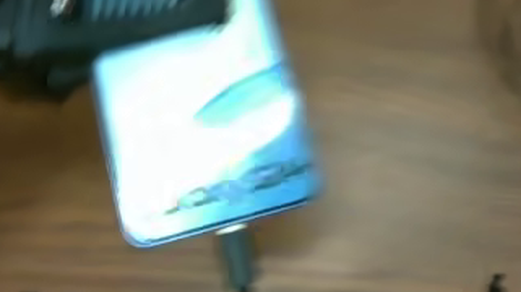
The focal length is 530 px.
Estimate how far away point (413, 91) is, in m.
0.38
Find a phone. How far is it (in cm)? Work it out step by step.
Position in the image: (200, 101)
Edges: (94, 68), (277, 28)
Span in the image = sqrt((277 - 94)**2 + (68 - 28)**2) = 187 px
True span ~ 7.3 cm
Distance from the camera = focal length * true span / span in the image = 530 * 7.3 / 187 = 20.7 cm
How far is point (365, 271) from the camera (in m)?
0.35
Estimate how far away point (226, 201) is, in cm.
19.8
